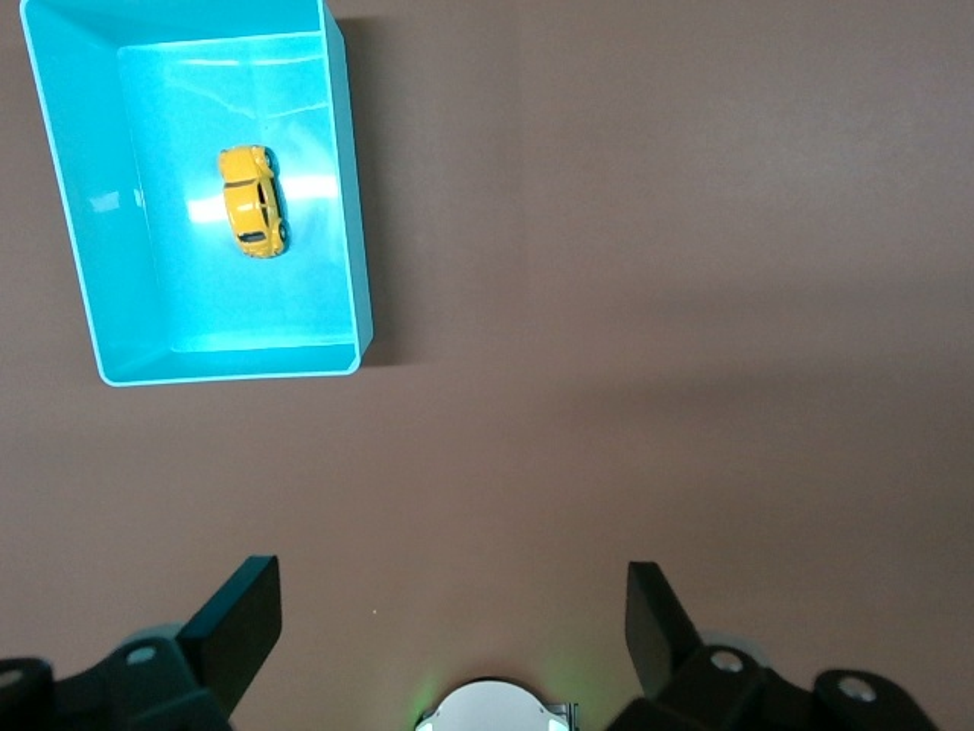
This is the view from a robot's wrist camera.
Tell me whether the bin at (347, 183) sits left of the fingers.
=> Yes
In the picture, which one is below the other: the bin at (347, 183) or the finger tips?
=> The finger tips
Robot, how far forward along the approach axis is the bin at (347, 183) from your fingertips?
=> 38.3 cm
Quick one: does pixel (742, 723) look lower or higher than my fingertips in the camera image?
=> Lower
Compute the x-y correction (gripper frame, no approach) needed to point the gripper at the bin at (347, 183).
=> Left by 12.0 cm; up by 19.9 cm
